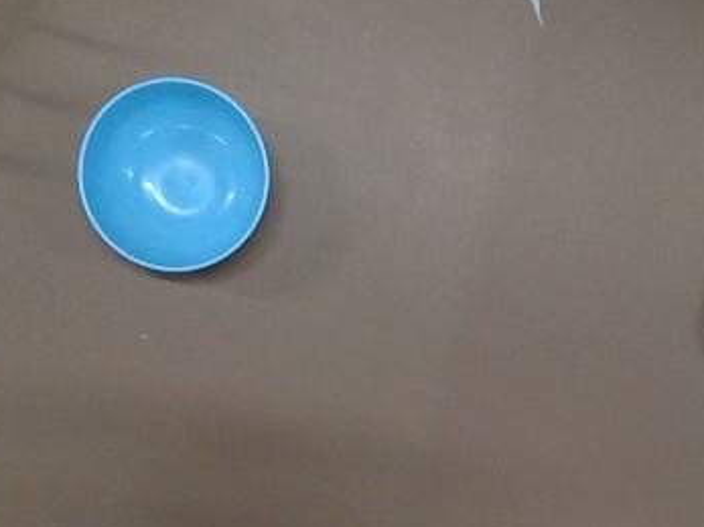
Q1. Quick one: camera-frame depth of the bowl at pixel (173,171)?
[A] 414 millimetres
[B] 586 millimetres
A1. B

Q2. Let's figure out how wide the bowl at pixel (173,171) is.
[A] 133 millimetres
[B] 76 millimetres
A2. A

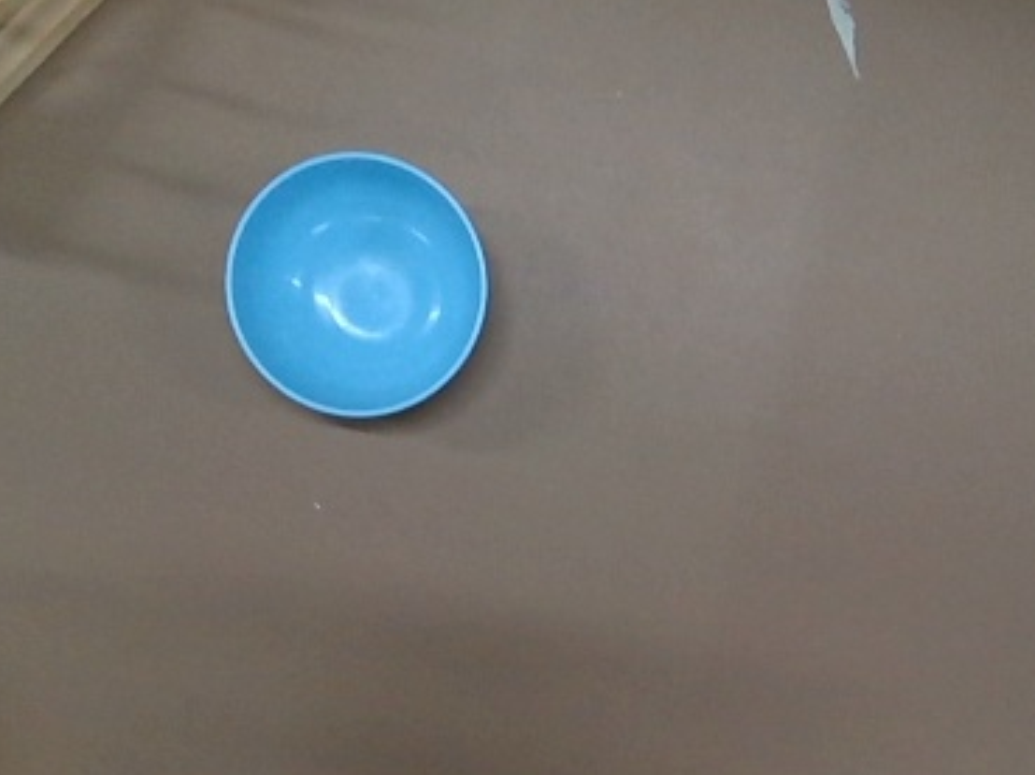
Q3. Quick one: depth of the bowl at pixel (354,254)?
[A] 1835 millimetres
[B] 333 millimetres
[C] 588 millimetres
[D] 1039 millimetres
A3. C

